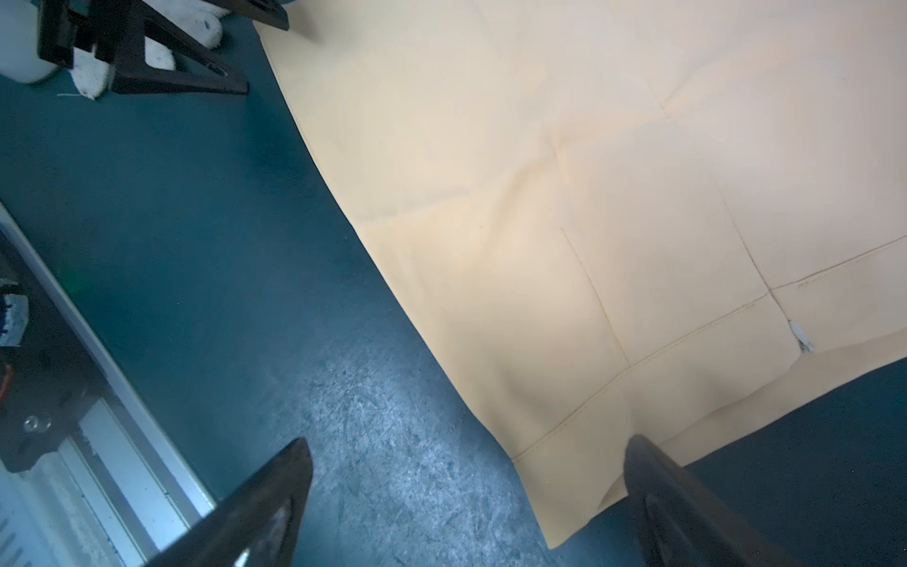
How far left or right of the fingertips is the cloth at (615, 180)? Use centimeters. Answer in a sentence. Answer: Relative to the jaws, the side-to-side position of the cloth at (615, 180) is 9.5 centimeters right.
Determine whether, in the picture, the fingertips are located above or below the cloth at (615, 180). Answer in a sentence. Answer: In the picture, the fingertips are below the cloth at (615, 180).
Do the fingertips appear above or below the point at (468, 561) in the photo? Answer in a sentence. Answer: In the photo, the fingertips are above the point at (468, 561).
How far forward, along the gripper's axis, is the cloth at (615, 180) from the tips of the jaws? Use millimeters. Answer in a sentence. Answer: The approach depth from the fingertips to the cloth at (615, 180) is about 139 millimeters.
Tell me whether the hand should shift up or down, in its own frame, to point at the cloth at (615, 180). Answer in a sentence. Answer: In the tool frame, the vertical direction toward the cloth at (615, 180) is up.
